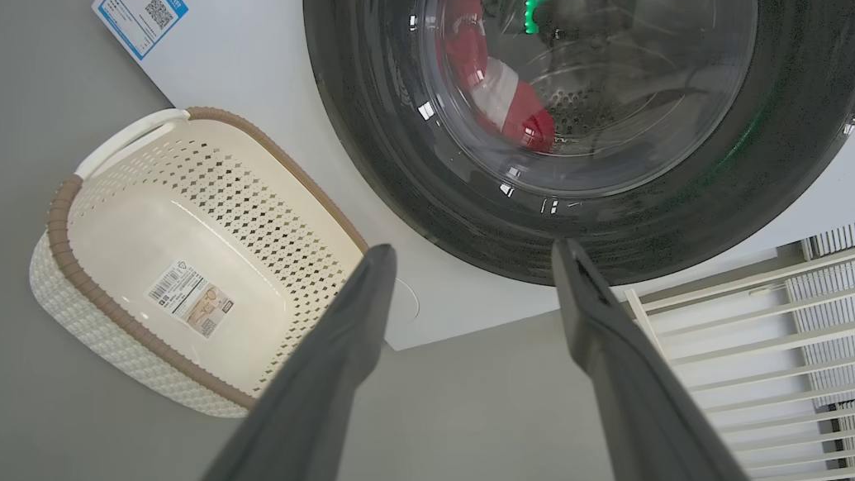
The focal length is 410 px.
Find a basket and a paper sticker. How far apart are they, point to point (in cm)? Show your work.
Basket: at (198, 250), depth: about 45.5 cm
Paper sticker: at (143, 8), depth: about 40.8 cm
Offset in the image plane: about 26.3 cm
Depth offset = 45.5 - 40.8 = 4.7 cm
Straight-line distance = sqrt(offset in the image plane^2 + depth offset^2) = sqrt(26.3^2 + 4.7^2) = 26.7 cm
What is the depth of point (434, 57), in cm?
41.4
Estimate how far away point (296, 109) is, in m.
0.438
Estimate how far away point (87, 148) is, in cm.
39.9
